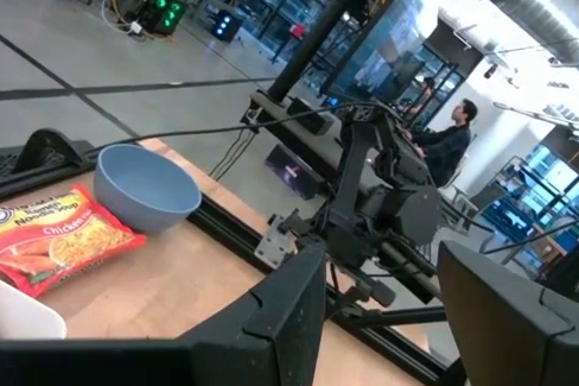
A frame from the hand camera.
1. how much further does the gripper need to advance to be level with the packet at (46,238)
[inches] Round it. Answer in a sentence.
The axial distance from the jaws to the packet at (46,238) is 11 inches.
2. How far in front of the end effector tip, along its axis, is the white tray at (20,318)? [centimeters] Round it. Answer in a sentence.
Only counting the approach direction, the white tray at (20,318) is forward of the fingertip plane by 15 centimeters.
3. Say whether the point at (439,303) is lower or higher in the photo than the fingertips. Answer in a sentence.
The point at (439,303) is lower in the photo.
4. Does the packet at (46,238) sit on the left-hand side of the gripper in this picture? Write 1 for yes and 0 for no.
1
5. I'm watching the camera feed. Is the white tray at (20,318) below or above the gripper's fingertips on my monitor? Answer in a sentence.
The white tray at (20,318) appears below the gripper's fingertips in the picture.
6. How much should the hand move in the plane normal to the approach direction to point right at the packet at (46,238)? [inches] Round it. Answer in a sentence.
The alignment correction needed for the packet at (46,238) in the end effector's frame is 13 inches to the left and 5 inches down.
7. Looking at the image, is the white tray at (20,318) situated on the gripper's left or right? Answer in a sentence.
The white tray at (20,318) lies to the gripper's left.
